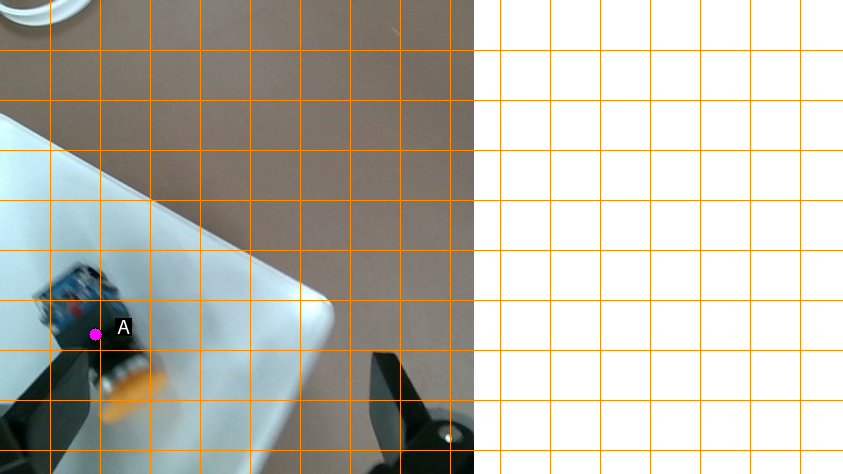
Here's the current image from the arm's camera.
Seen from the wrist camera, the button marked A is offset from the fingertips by 8.1 cm left.
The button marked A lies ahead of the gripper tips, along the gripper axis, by 9.4 cm.
